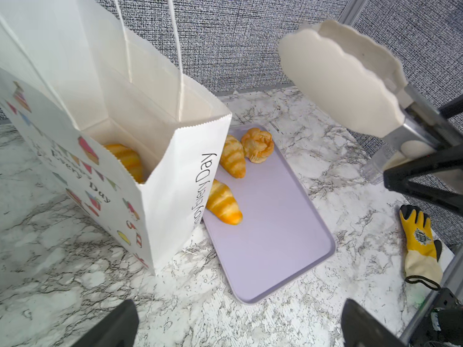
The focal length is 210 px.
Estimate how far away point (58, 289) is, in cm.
30.7
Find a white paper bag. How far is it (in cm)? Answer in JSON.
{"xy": [86, 87], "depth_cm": 28.0}
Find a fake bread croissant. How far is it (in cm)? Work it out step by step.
Location: (223, 206)
Endpoints: (214, 215), (232, 194)
Apparent size = √((232 − 214)² + (215 − 194)²) = 28 px
Actual size ≈ 5.4 cm
Distance = focal length × actual size / apparent size = 210 × 5.4 / 28 = 40.5 cm
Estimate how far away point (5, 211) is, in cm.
33.4
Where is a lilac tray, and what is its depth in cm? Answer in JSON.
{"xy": [281, 241], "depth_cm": 45.2}
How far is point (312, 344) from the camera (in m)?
0.374
